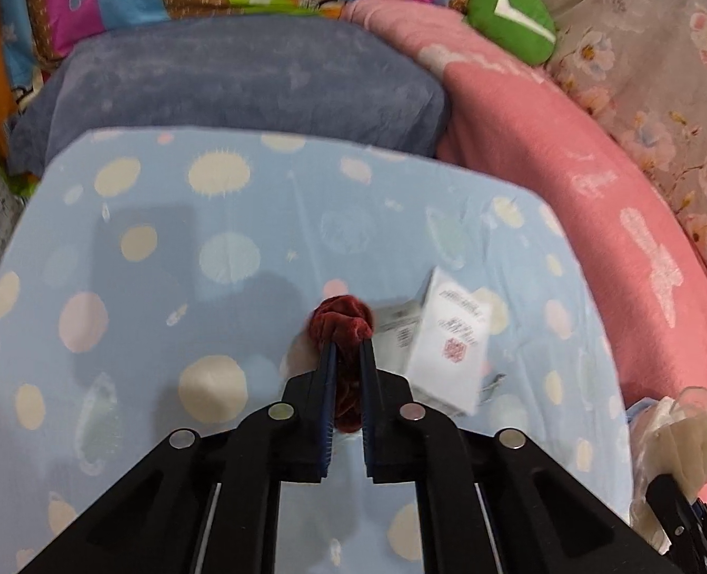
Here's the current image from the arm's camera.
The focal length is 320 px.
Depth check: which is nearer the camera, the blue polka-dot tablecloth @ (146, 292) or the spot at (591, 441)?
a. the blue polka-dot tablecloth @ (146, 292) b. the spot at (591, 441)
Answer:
a.
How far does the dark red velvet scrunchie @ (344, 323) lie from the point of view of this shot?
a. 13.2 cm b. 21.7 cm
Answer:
a.
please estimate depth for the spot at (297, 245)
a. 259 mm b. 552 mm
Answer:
a.
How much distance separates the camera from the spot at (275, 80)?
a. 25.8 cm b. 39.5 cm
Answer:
b.
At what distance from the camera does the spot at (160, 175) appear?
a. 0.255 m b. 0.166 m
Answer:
a.
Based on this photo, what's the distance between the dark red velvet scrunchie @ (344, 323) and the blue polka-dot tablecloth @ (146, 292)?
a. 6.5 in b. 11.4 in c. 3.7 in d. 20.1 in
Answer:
a.
